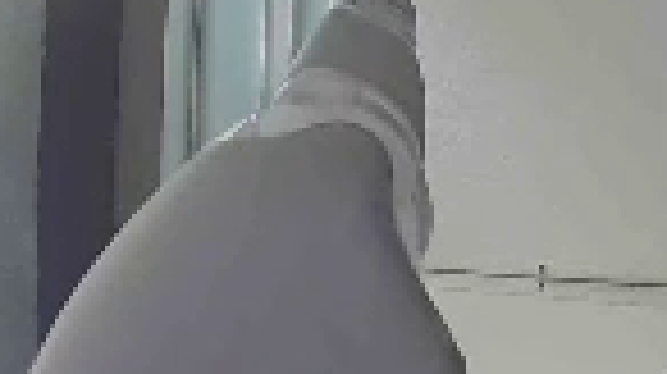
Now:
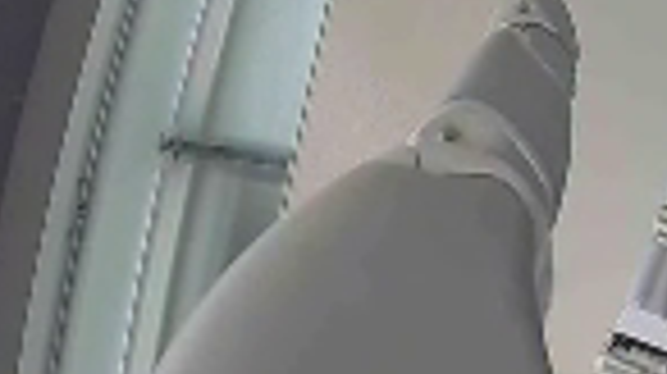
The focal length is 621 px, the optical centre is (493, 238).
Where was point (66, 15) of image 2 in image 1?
[136, 50]
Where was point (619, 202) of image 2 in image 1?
out of view
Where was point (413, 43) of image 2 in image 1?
out of view
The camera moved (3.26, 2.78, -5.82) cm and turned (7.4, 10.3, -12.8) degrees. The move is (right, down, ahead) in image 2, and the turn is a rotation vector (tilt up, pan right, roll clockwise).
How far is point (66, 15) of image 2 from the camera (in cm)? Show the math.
Match in image 1: (136, 50)
Lens distortion: too large to triangulate
Depth by eye ≈ 159.1 cm
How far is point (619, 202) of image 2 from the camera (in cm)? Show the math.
Match in image 1: out of view, so can't triangulate
Depth by eye ≈ 101.2 cm
